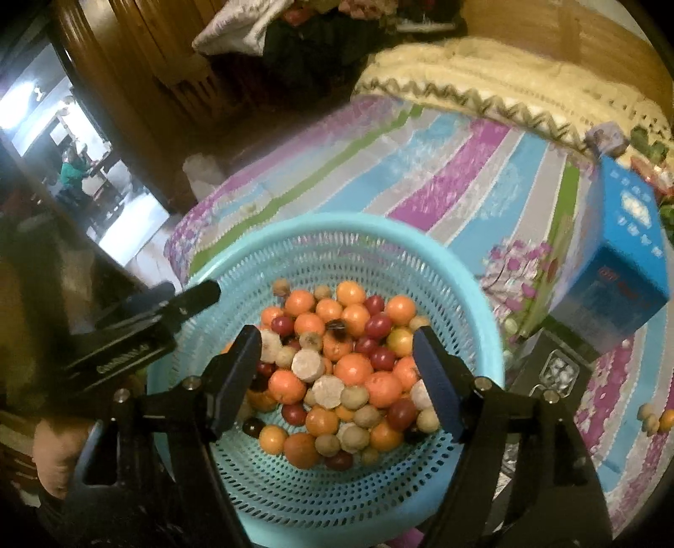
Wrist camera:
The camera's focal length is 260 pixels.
the depth at point x=432, y=258?
1) 239 mm
2) 1568 mm
3) 837 mm
4) 447 mm
1
Does the camera see point x=268, y=458 at a greater distance than point x=271, y=293?
1) Yes
2) No
2
Give me the difference in range between point x=218, y=252 and point x=389, y=479, the first being farther.
1) 141 mm
2) 286 mm
2
What distance separates point x=377, y=255 from the camera?
1) 300 mm
2) 1363 mm
3) 640 mm
4) 141 mm
1
